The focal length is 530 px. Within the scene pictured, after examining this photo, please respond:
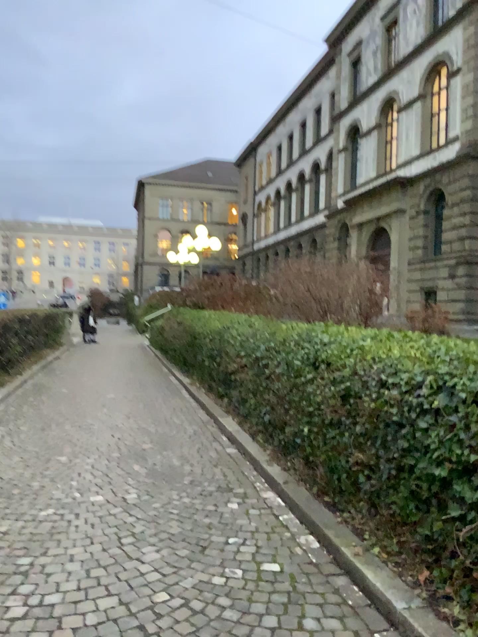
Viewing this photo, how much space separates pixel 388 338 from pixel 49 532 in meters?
2.77

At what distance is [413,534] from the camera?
288 cm

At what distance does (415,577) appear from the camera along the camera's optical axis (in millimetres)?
2656

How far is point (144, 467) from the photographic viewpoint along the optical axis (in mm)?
4633

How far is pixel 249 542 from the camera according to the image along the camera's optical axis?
3213mm

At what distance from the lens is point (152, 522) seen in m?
3.48

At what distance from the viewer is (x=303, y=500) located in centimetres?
376

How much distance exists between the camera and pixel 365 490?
3379mm

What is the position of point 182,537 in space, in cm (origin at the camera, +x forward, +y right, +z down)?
(326, -35, 140)

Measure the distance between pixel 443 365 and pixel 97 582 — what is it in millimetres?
2239

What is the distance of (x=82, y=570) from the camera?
2.87 m

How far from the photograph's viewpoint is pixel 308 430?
4391 millimetres

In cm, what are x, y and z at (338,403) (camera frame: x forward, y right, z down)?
(393, 75, 68)

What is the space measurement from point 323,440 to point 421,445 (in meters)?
1.25

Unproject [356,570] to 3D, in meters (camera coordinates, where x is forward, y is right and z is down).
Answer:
(2.85, 0.64, 1.40)

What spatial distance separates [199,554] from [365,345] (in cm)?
195
